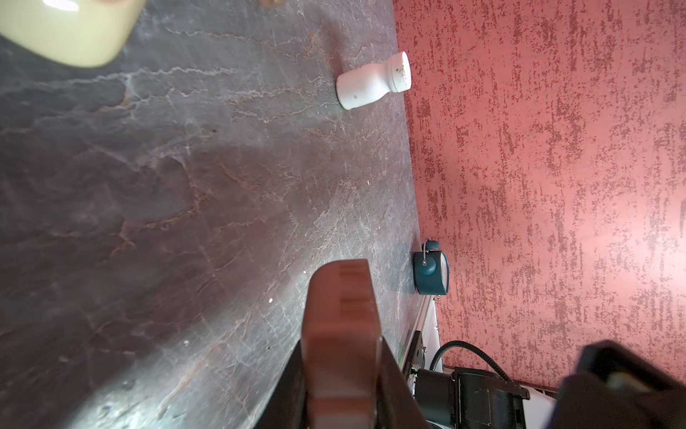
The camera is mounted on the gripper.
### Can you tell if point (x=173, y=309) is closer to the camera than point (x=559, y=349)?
yes

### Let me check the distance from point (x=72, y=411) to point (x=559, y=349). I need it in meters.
0.803 m

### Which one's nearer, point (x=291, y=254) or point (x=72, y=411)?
point (x=72, y=411)

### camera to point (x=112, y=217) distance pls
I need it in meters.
0.094 m

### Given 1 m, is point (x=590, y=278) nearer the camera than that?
yes

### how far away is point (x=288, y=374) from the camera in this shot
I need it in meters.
0.074 m

